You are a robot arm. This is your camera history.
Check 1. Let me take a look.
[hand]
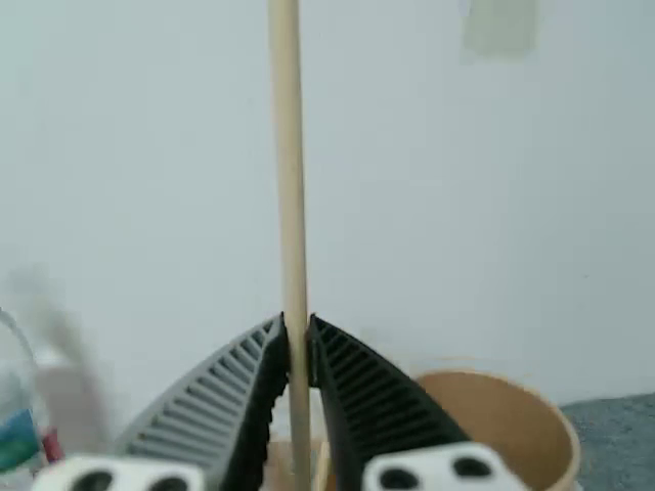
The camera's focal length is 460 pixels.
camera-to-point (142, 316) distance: 0.378 meters
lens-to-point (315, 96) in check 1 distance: 0.330 meters
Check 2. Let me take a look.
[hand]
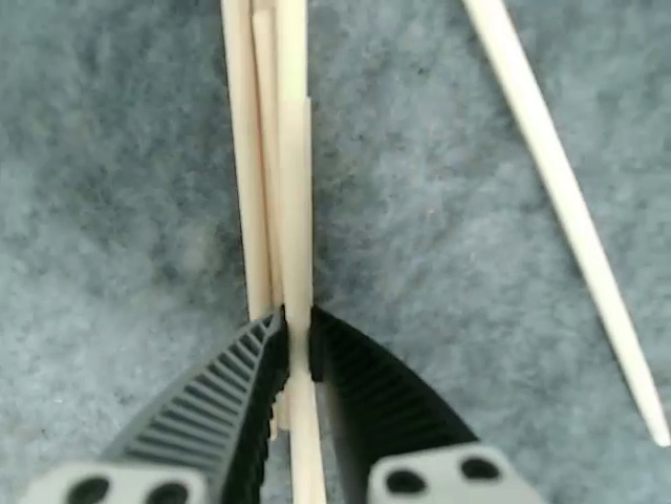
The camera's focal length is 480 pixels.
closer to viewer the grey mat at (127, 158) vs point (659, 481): the grey mat at (127, 158)
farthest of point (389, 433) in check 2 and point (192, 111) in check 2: point (192, 111) in check 2
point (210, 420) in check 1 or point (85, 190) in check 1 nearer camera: point (210, 420) in check 1
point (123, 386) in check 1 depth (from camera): 0.394 meters
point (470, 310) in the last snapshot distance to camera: 0.136 meters
